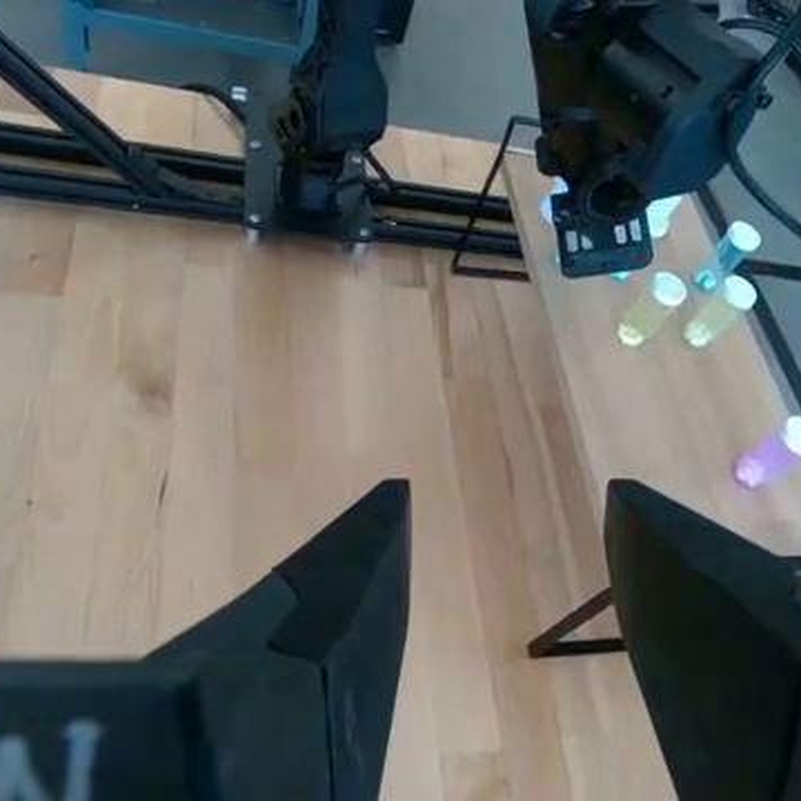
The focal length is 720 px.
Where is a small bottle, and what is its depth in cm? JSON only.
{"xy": [666, 290], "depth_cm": 51.5}
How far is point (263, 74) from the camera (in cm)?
219.2
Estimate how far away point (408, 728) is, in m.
0.497
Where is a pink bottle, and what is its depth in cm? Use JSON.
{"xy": [795, 443], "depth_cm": 47.2}
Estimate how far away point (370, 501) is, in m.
0.095
